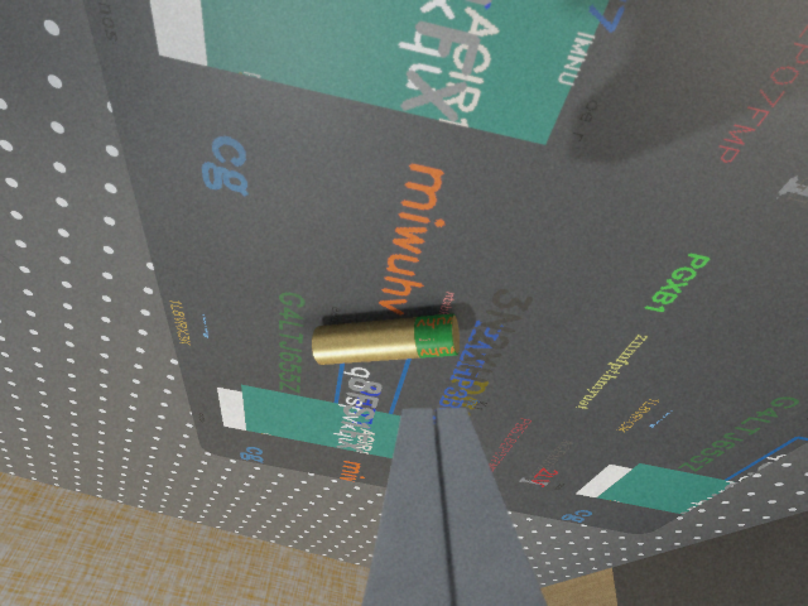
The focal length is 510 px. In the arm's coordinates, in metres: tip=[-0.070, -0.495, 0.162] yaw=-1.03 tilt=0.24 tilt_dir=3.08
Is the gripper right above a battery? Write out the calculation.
Battery: at (386, 340)
Where the gripper would land: (451, 203)
Gap right in the picture ≈ -0.021 m
Gap up in the picture ≈ -0.064 m
Picture right, in the arm's axes = (cos(yaw), sin(yaw)) = (cos(-1.03), sin(-1.03)) = (0.515, -0.857)
Picture up, in the arm's axes = (-sin(yaw), cos(yaw)) = (0.857, 0.515)
Move = gap right · picture right + gap up · picture up = -0.021 · (0.515, -0.857) + (-0.064) · (0.857, 0.515) = (-0.066, -0.015) m
New position = tip + move = (-0.070, -0.495) + (-0.066, -0.015) = (-0.136, -0.510) m
Distance to move = √((-0.066)² + (-0.015)²) = 0.068 m
Lined up (within 0.02 m)? 0.068 ≥ 0.02, so no
